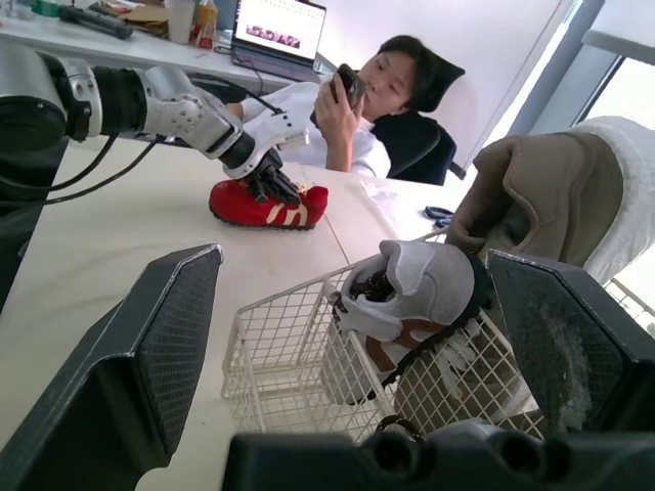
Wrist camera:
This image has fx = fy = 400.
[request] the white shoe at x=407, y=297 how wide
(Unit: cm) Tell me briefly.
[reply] Probably around 7.1 centimetres.
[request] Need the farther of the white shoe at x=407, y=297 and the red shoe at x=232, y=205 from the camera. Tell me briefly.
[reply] The more distant is the red shoe.
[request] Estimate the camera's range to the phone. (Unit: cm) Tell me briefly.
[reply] The depth is 82.4 centimetres.
